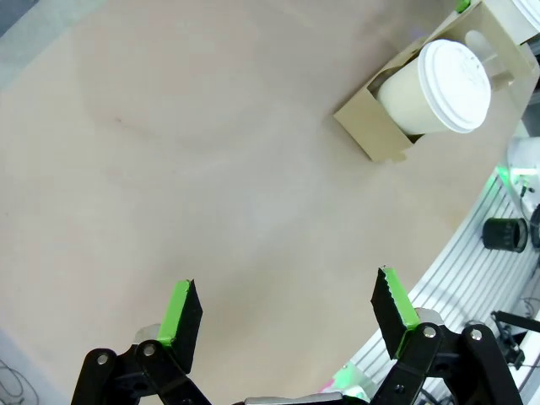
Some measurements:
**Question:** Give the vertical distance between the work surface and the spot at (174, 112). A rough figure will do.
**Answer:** 0 millimetres

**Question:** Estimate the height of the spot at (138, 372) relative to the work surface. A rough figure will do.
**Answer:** 260 millimetres

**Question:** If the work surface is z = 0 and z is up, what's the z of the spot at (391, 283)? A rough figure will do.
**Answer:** 252 millimetres

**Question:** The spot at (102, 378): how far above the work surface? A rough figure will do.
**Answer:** 271 millimetres

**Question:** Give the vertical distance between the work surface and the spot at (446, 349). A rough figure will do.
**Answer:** 285 millimetres

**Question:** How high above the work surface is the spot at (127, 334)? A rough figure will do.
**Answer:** 0 millimetres

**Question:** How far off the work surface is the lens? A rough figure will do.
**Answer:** 356 millimetres

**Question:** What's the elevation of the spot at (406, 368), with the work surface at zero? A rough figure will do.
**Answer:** 291 millimetres

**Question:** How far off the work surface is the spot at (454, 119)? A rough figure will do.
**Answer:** 168 millimetres

